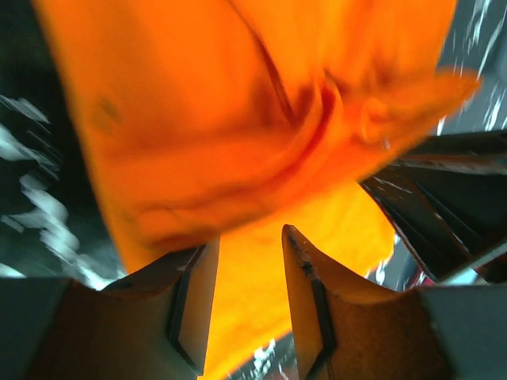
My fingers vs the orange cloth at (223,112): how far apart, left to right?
11 mm left
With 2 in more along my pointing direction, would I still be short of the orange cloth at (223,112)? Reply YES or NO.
NO
